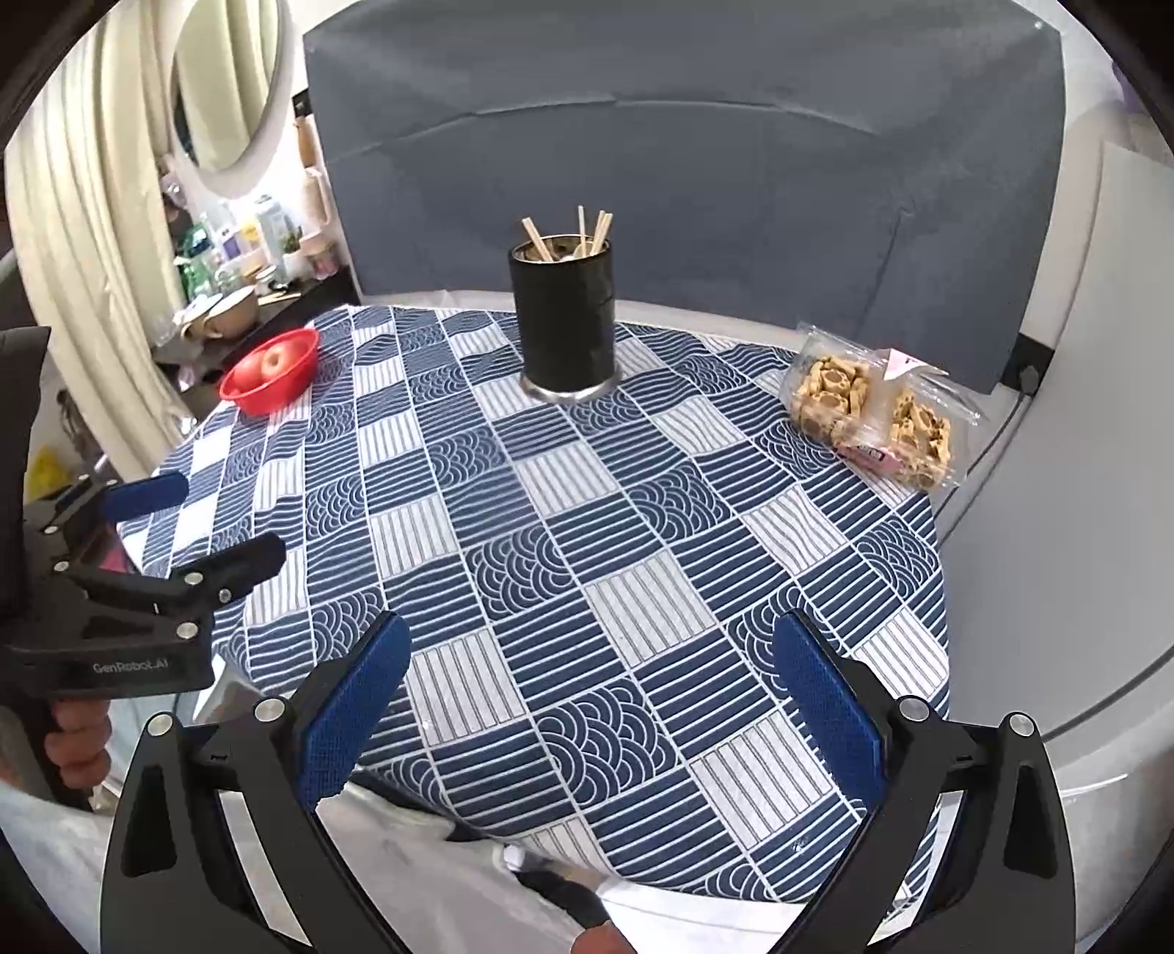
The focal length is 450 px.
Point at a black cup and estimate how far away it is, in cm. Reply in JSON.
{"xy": [564, 303], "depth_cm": 40.2}
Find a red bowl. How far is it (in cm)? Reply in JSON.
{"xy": [271, 395], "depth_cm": 49.7}
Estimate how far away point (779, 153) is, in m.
0.389
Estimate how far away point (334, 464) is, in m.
0.442
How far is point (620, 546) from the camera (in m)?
0.353
